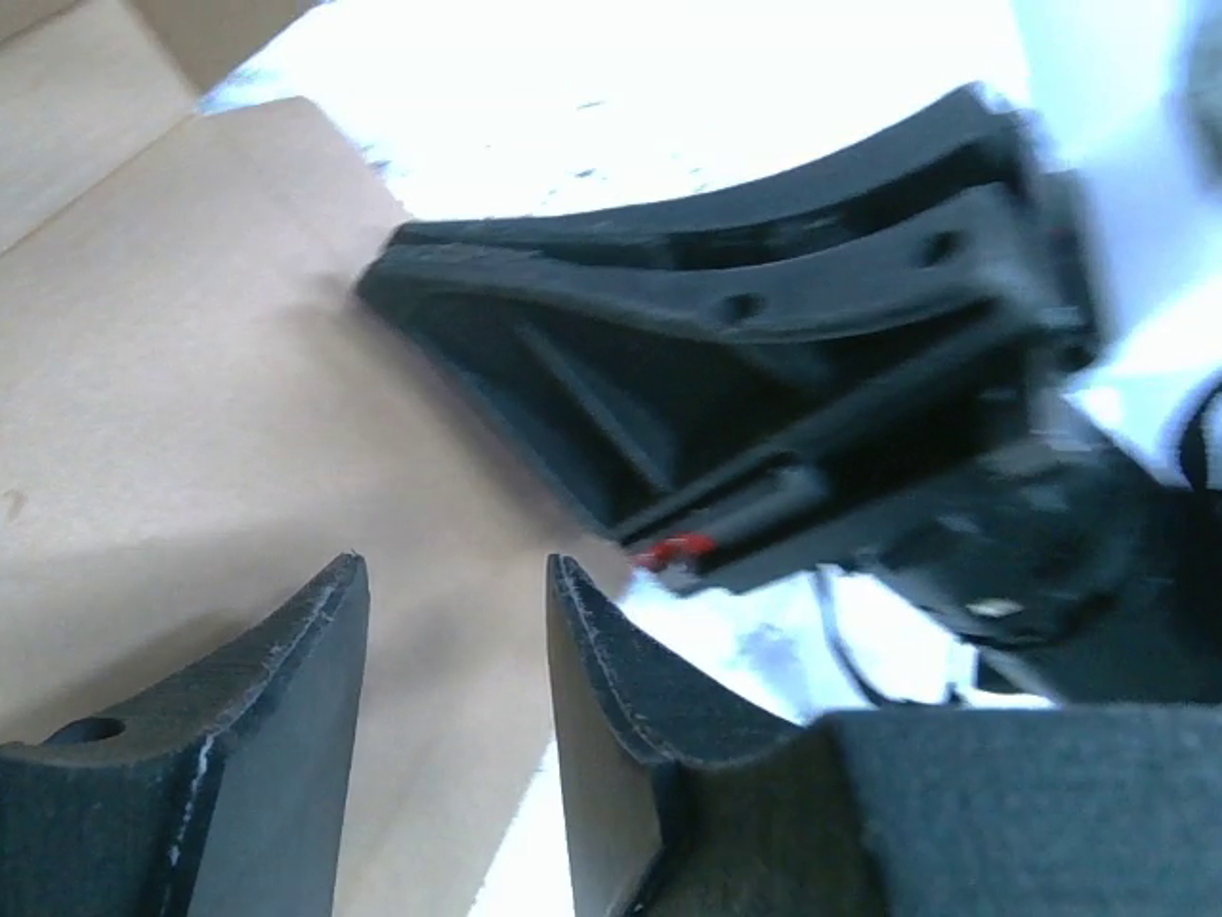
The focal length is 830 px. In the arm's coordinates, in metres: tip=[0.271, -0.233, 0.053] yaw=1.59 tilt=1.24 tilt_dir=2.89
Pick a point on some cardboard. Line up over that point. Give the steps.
Cardboard: pixel (107, 434)
Going straight down, the gripper lands at: (334, 597)
Offset right in the image ≈ -0.050 m
Offset up in the image ≈ 0.028 m
Image right, in the arm's axes = (cos(yaw), sin(yaw)) = (cos(1.59), sin(1.59)) = (-0.019, 1.000)
Image up, in the arm's axes = (-sin(yaw), cos(yaw)) = (-1.000, -0.019)
Move = offset right * image right + offset up * image up = -0.050 * (-0.019, 1.000) + 0.028 * (-1.000, -0.019) = (-0.027, -0.051) m
Goal = tip + move = (0.271, -0.233) + (-0.027, -0.051) = (0.244, -0.284) m
Length of the move = sqrt((-0.027)^2 + (-0.051)^2) = 0.058 m
Already lined up (within 0.02 m)? 0.058 >= 0.02, so no
